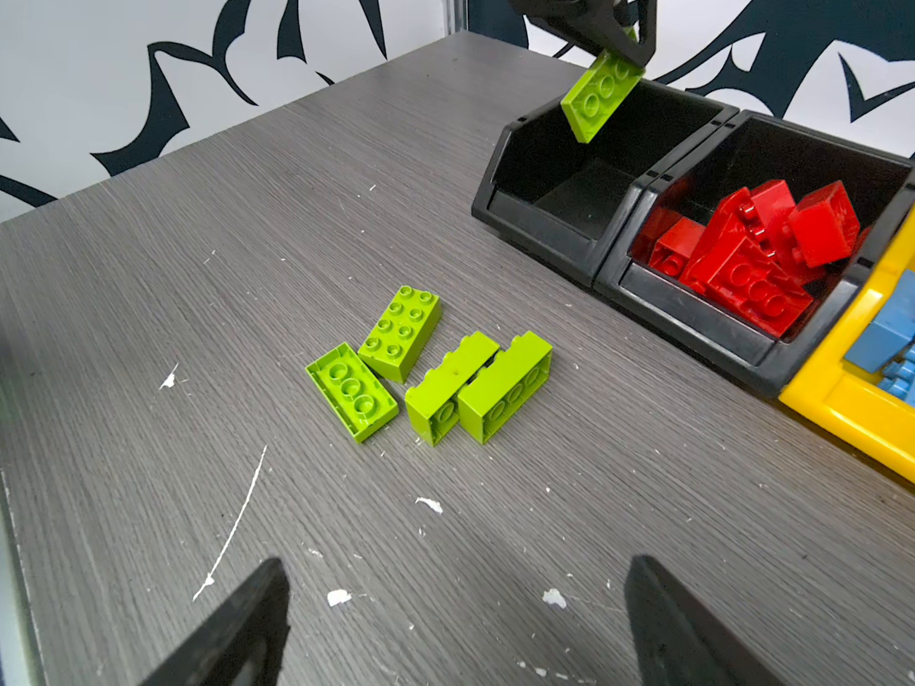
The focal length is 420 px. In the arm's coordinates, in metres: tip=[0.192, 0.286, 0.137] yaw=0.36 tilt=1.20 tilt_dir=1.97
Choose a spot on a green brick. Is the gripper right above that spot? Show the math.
Green brick: at (514, 376)
Where the gripper would land: (481, 658)
Offset right in the picture ≈ 0.024 m
Offset up in the picture ≈ 0.121 m
Picture right, in the arm's axes = (cos(yaw), sin(yaw)) = (cos(0.36), sin(0.36)) = (0.936, 0.352)
Picture up, in the arm's axes = (-sin(yaw), cos(yaw)) = (-0.352, 0.936)
Move = offset right * picture right + offset up * picture up = 0.024 * (0.936, 0.352) + 0.121 * (-0.352, 0.936) = (-0.020, 0.122) m
Target = tip + move = (0.192, 0.286) + (-0.020, 0.122) = (0.172, 0.408) m
Length of the move = sqrt((-0.020)^2 + 0.122^2) = 0.124 m
Lined up (within 0.02 m)? 0.124 >= 0.02, so no
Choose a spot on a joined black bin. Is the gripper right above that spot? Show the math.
Joined black bin: at (759, 148)
Where the gripper would land: (481, 658)
Offset right in the picture ≈ 0.228 m
Offset up in the picture ≈ 0.289 m
Picture right, in the arm's axes = (cos(yaw), sin(yaw)) = (cos(0.36), sin(0.36)) = (0.936, 0.352)
Picture up, in the arm's axes = (-sin(yaw), cos(yaw)) = (-0.352, 0.936)
Move = offset right * picture right + offset up * picture up = 0.228 * (0.936, 0.352) + 0.289 * (-0.352, 0.936) = (0.112, 0.351) m
Target = tip + move = (0.192, 0.286) + (0.112, 0.351) = (0.304, 0.637) m
Length of the move = sqrt(0.112^2 + 0.351^2) = 0.368 m
Lined up (within 0.02 m)? 0.368 >= 0.02, so no
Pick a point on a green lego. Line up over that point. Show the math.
Green lego: at (364, 405)
Where the gripper would land: (481, 658)
Offset right in the picture ≈ -0.069 m
Offset up in the picture ≈ 0.121 m
Picture right, in the arm's axes = (cos(yaw), sin(yaw)) = (cos(0.36), sin(0.36)) = (0.936, 0.352)
Picture up, in the arm's axes = (-sin(yaw), cos(yaw)) = (-0.352, 0.936)
Move = offset right * picture right + offset up * picture up = -0.069 * (0.936, 0.352) + 0.121 * (-0.352, 0.936) = (-0.107, 0.089) m
Target = tip + move = (0.192, 0.286) + (-0.107, 0.089) = (0.085, 0.375) m
Length of the move = sqrt((-0.107)^2 + 0.089^2) = 0.139 m
Already lined up (within 0.02 m)? 0.139 >= 0.02, so no
